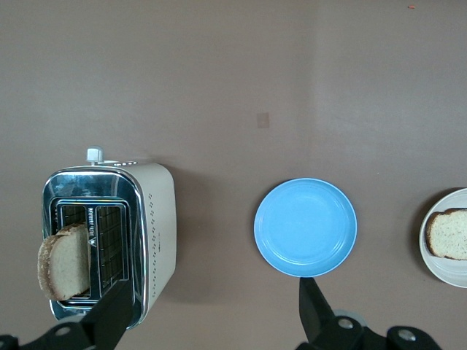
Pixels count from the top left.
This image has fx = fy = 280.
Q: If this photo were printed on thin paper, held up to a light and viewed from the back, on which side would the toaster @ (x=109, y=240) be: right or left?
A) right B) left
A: A
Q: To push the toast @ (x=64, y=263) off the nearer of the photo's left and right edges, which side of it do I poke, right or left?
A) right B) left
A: A
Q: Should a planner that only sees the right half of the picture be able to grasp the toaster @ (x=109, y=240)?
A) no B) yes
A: A
